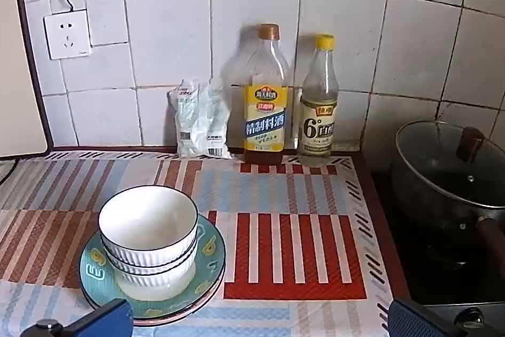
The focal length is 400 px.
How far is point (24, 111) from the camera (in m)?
0.673
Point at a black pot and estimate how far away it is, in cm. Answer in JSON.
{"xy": [455, 181], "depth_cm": 57.7}
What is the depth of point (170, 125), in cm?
75.9
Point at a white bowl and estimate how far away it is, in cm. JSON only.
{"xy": [148, 224], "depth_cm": 48.8}
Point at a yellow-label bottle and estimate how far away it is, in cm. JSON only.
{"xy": [266, 97], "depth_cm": 64.8}
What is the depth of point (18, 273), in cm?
51.8
